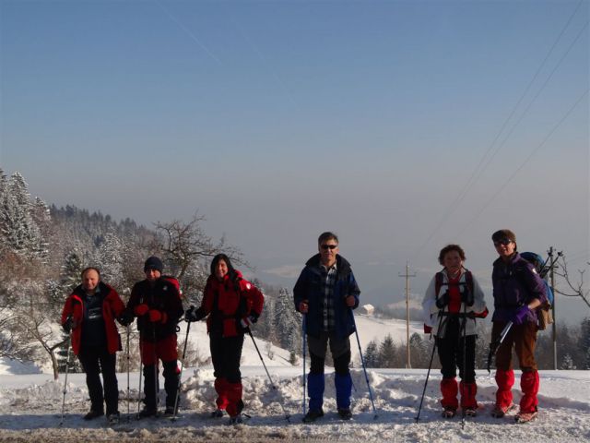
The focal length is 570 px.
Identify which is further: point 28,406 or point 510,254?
point 28,406

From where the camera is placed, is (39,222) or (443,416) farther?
(39,222)

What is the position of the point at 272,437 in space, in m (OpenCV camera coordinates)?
(-0.26, 2.46, 6.46)

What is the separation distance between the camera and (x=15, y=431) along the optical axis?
23.0ft

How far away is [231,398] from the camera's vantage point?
7137mm

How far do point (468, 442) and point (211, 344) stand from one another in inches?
129

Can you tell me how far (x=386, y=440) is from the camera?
20.3ft

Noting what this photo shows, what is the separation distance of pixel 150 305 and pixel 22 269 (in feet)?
83.2

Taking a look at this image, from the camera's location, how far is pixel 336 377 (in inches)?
283

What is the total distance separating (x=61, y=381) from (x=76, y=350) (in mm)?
2730

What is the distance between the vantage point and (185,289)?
23.4m

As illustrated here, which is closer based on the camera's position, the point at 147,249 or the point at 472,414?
the point at 472,414

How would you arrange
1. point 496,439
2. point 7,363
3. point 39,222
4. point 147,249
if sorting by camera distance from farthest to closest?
point 39,222
point 7,363
point 147,249
point 496,439

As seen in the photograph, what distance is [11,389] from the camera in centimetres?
984

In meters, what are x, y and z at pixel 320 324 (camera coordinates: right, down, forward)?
(0.32, 1.29, 7.11)

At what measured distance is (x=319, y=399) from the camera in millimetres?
7160

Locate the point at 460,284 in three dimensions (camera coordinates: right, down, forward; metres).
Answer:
(2.03, 0.77, 6.95)

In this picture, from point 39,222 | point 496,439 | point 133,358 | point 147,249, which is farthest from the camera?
point 39,222

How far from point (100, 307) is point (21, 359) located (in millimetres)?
23834

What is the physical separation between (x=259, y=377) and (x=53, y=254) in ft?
245

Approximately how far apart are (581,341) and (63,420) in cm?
6658

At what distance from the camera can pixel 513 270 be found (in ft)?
22.3

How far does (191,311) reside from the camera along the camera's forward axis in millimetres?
7465
